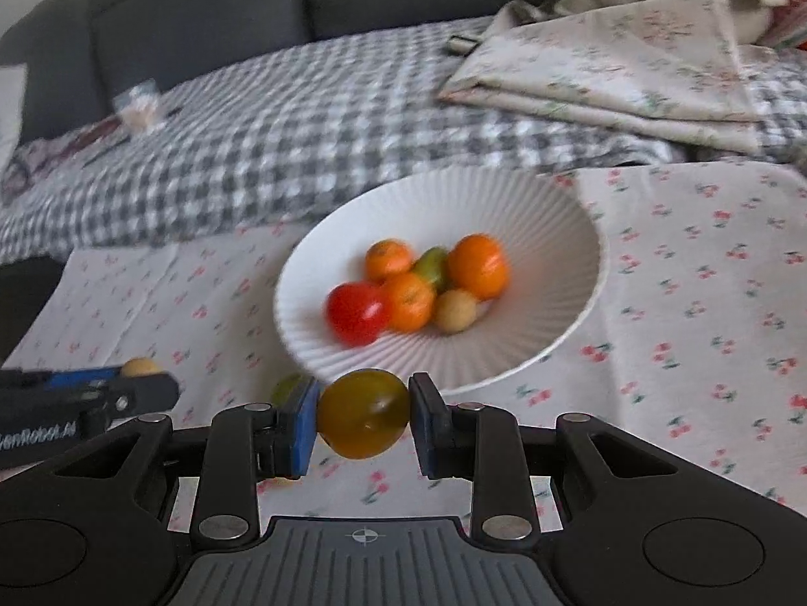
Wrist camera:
### Edge to edge, how wide is the olive-yellow tomato?
A. 6.0 cm
B. 2.8 cm
C. 12.9 cm
D. 27.7 cm
B.

### Give the depth of the bowl relative to the camera.
A. 19.6 cm
B. 30.6 cm
B.

### In this picture, how far from the camera is the olive-yellow tomato?
A. 12.7 cm
B. 5.7 cm
C. 3.9 cm
D. 8.5 cm
A.

